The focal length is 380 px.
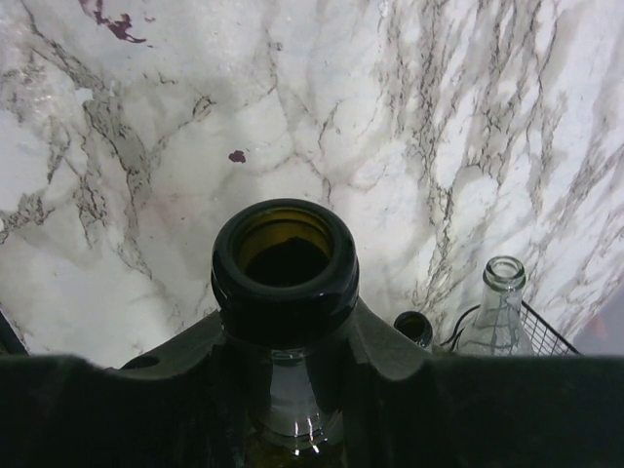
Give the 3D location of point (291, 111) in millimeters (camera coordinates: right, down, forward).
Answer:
(-13, -67, 206)

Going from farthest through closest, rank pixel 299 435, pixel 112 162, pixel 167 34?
pixel 112 162 > pixel 167 34 > pixel 299 435

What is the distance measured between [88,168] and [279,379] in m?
0.15

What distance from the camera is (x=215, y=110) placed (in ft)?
0.62

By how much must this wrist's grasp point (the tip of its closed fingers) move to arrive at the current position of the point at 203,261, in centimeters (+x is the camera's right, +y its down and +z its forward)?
(-6.7, -0.3, 9.8)

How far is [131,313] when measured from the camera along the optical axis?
0.25m

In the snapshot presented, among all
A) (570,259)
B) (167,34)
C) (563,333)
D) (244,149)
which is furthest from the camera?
(563,333)

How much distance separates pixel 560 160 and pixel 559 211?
0.07 meters

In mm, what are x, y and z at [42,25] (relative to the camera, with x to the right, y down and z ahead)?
(-105, -82, 146)

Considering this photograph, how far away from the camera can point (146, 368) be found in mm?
68

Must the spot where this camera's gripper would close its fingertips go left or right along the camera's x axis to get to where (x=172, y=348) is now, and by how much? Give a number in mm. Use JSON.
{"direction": "left", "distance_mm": 25}

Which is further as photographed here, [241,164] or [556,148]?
[556,148]

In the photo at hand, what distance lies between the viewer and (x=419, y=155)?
259 millimetres

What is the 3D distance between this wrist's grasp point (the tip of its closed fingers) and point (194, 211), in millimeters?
103

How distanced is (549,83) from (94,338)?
0.36 meters

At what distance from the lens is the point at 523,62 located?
0.24m

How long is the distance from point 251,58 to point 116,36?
0.06 m

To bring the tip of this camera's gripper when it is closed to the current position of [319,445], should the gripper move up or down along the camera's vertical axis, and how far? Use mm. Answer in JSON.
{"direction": "down", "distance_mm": 55}

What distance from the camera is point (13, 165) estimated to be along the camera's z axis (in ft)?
0.56

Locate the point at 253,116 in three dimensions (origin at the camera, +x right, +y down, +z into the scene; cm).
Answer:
(-3.2, -6.3, 20.0)

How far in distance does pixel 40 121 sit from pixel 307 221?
139 millimetres

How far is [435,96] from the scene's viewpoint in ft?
0.77

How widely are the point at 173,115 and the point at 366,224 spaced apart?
0.502 feet

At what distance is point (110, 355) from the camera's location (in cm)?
26.9

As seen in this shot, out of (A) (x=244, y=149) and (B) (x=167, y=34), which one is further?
(A) (x=244, y=149)

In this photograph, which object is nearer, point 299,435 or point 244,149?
point 299,435

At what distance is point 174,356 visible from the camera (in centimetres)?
7.7
